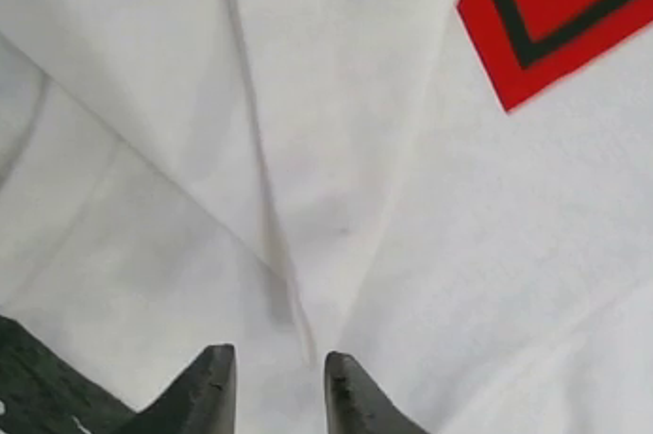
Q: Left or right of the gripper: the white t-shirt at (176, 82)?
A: Left
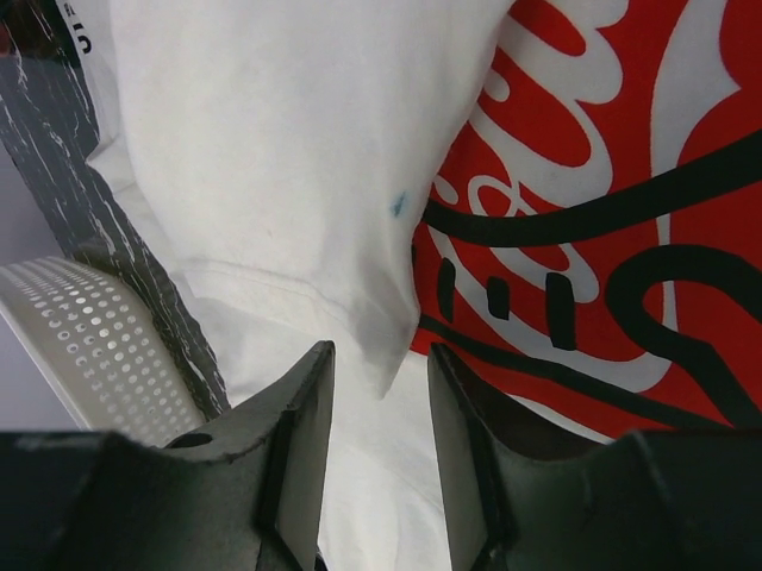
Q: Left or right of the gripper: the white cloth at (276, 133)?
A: Left
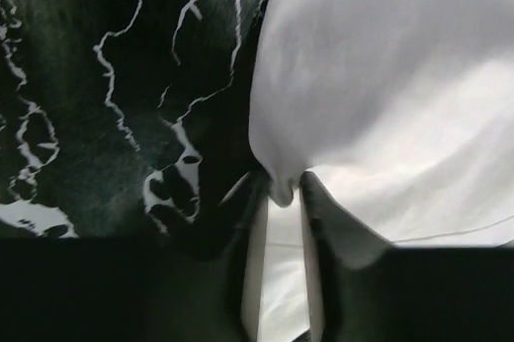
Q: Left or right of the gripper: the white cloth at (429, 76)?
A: Right
